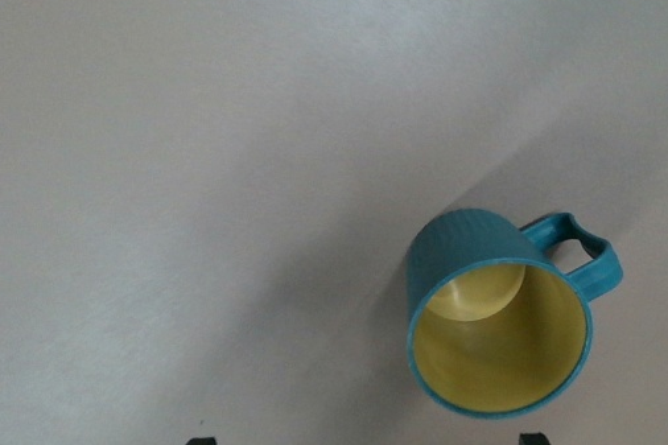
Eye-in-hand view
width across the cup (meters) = 0.079
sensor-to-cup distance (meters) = 0.309
